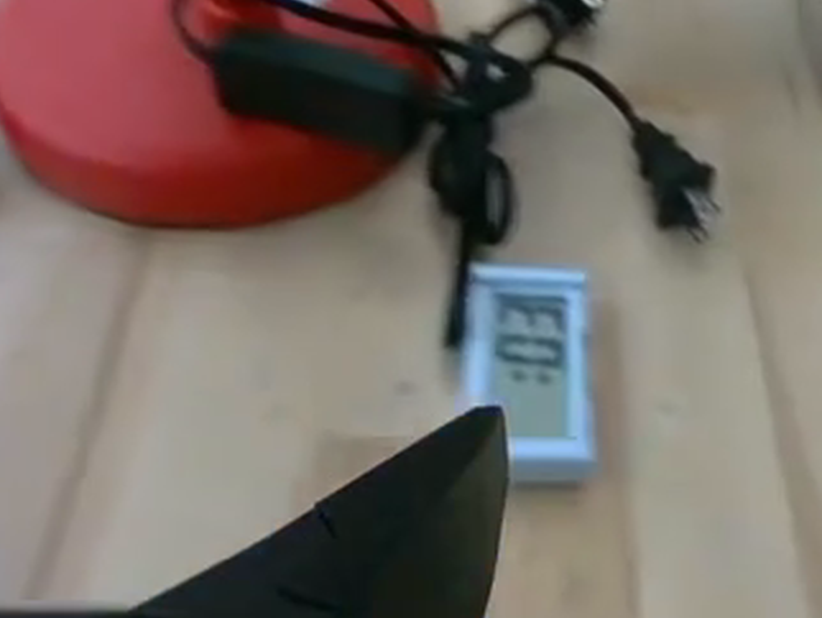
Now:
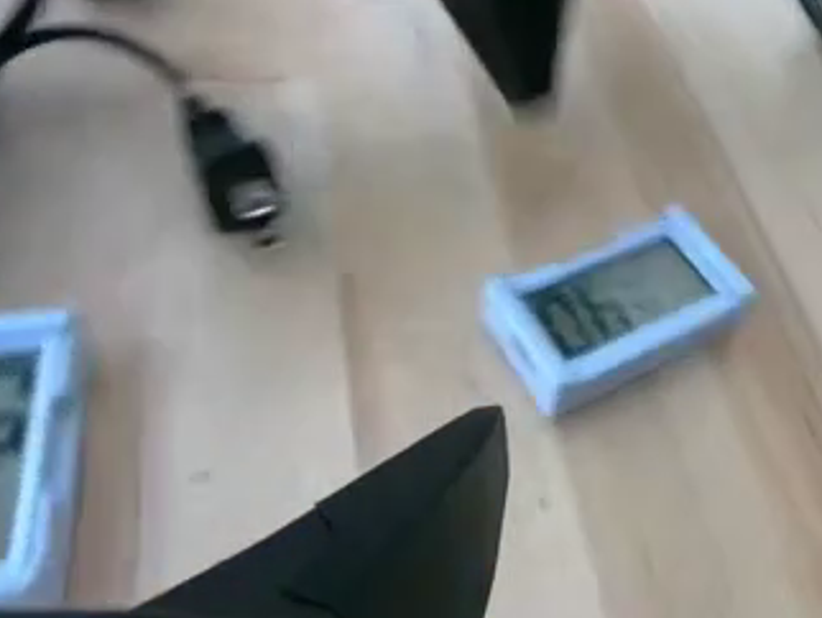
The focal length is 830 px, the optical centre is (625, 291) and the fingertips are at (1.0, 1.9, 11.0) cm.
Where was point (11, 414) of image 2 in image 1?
[554, 340]
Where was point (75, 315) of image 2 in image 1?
[587, 277]
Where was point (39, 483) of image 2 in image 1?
[582, 391]
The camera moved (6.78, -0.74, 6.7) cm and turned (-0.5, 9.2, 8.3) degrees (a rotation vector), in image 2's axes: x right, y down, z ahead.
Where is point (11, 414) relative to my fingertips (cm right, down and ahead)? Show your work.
Same point in image 1: (554, 340)
Lens distortion: small
Corrected for the turn = (554, 340) rotated by (0.5, -9.2, -8.3) degrees = (425, 354)
Shift in x = 425 - 11 = 414 px
Pixels from centre = 425 - 625 = -200 px
Depth = (focal length · move right - pixels from centre · move ahead) / shift = (830 · 6.78 - (-200) · 6.7) / 414 = (5627.4 - (-1340)) / 414 = 6967.4 / 414 = 16.8 cm
Right of the camera ≈ -12.6 cm
Down from the camera ≈ 2.5 cm
From the fingertips = (right, down, depth) - fingertips = (-12.6, 2.5, 16.8) - (1.0, 1.9, 11.0) = (-13.6, 0.6, 5.8) cm
Would the fingertips close on that exact spot? no
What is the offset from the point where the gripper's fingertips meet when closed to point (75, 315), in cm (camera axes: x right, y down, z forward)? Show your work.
Same point in image 1: (587, 277)
Lens distortion: small
Corrected for the turn = (587, 277) rotated by (0.5, -9.2, -8.3) degrees = (450, 285)
Shift in x = 450 - 75 = 375 px
Pixels from centre = 450 - 625 = -175 px
Depth = (focal length · move right - pixels from centre · move ahead) / shift = (830 · 6.78 - (-175) · 6.7) / 375 = (5627.4 - (-1172.5)) / 375 = 6799.9 / 375 = 18.1 cm
Right of the camera = (x - centre x) · depth / focal length = (75 - 625) · 18.1 / 830 = -12.0 cm
Down from the camera = (y - centre y) · depth / focal length = (315 - 291) · 18.1 / 830 = 0.5 cm
From the fingertips = (right, down, depth) - fingertips = (-12.0, 0.5, 18.1) - (1.0, 1.9, 11.0) = (-13.0, -1.4, 7.1) cm
Would the fingertips close on that exact spot? no
